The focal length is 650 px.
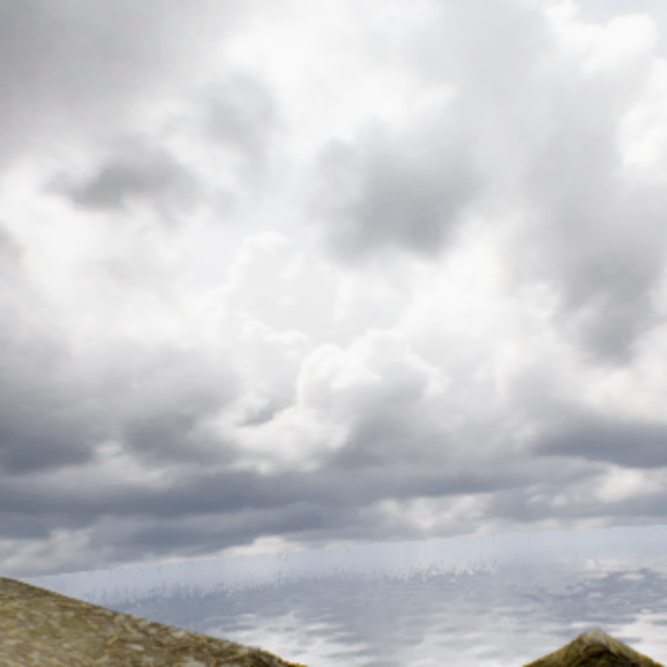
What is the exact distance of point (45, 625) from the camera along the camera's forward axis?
28.8 metres

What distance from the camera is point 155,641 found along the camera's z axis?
29.5m

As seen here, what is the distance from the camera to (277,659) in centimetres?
2984

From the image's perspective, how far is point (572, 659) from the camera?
88.8 feet

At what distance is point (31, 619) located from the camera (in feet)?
95.6

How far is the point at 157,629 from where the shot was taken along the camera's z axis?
30.8 m

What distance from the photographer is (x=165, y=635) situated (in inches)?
1194
